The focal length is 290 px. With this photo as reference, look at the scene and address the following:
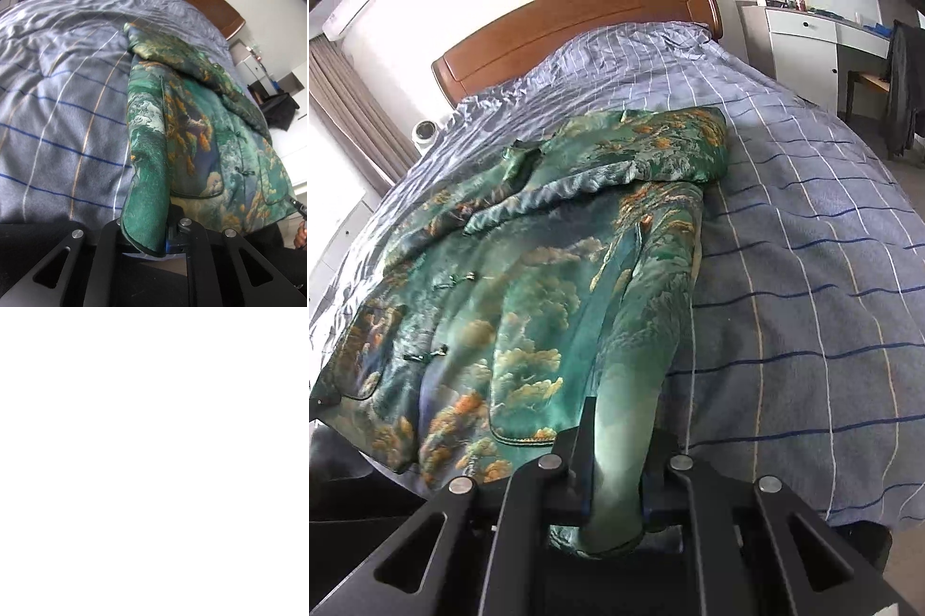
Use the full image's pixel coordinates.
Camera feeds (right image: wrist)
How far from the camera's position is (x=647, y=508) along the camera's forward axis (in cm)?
6.3

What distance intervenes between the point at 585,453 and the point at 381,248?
0.777 metres

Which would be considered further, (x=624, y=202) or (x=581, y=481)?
(x=624, y=202)

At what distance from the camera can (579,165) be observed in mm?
313

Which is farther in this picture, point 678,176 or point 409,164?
point 409,164

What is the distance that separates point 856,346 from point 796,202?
5.94 inches

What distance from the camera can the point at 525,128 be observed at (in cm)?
66.4

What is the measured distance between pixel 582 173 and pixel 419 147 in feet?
7.981

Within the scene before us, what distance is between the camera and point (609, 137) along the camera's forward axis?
0.337m

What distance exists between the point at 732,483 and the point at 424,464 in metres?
0.248

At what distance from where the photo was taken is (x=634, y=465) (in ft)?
0.257

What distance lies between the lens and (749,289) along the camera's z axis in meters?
0.197

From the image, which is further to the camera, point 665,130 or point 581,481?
point 665,130

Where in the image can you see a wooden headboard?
(542, 43)

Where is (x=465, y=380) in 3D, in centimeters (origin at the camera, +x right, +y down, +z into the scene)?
(-12.2, 5.7, 20.7)

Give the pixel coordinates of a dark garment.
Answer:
[922,80]

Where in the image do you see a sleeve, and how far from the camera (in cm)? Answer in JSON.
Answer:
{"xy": [643, 141], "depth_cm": 30.4}

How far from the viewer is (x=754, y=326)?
0.181m

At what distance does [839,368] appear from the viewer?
143 mm

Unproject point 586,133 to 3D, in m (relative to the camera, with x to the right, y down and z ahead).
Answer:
(-0.048, -0.280, 0.403)
